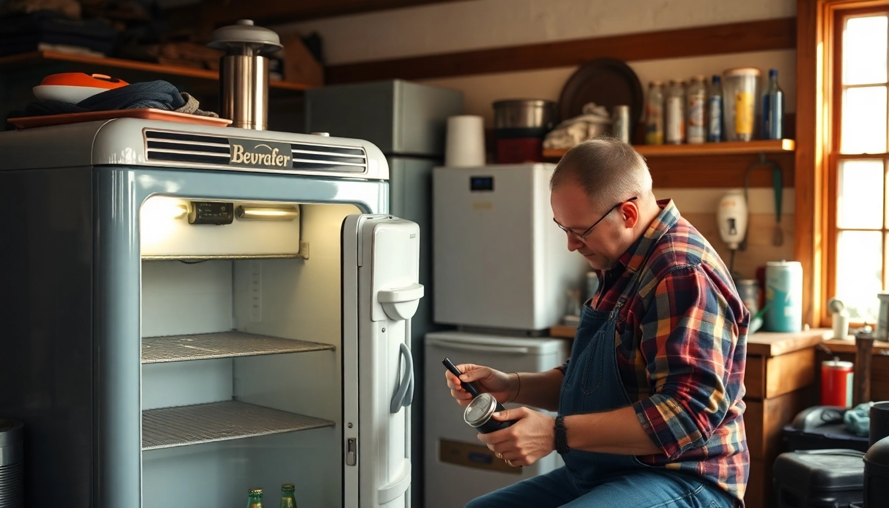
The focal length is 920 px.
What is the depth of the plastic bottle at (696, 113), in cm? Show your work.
Edges: (696, 76), (696, 143)
True size ≈ 27.2 cm
Size in pixels = 143 - 76 = 67 px
Depth = focal length · true size / size in pixels = 920 · 27.2 / 67 = 373.5 cm
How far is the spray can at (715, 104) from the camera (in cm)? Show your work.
Edges: (715, 74), (714, 142)
True size ≈ 26.8 cm
Size in pixels = √((715 - 714)² + (142 - 74)²) = 68 px
Depth = focal length · true size / size in pixels = 920 · 26.8 / 68 = 362.6 cm
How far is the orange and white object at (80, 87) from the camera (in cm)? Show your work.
Edges: (35, 86), (127, 85)
True size ≈ 22.9 cm
Size in pixels = √((127 - 35)² + (86 - 85)²) = 92 px
Depth = focal length · true size / size in pixels = 920 · 22.9 / 92 = 229.0 cm
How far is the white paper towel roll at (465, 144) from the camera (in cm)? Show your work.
Edges: (465, 115), (465, 167)
True size ≈ 23.8 cm
Size in pixels = 167 - 115 = 52 px
Depth = focal length · true size / size in pixels = 920 · 23.8 / 52 = 421.1 cm
